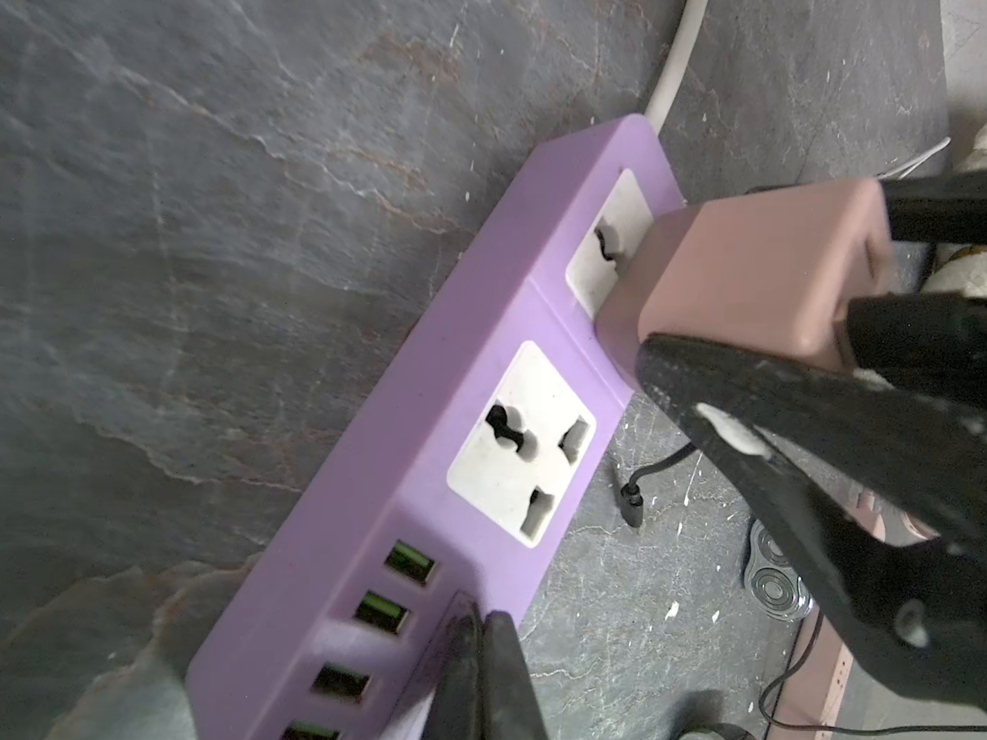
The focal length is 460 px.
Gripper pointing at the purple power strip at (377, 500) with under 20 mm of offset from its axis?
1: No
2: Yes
1: No

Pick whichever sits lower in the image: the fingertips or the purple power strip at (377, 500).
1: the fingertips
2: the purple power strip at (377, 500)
1: the fingertips

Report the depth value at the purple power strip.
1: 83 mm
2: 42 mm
1: 83 mm

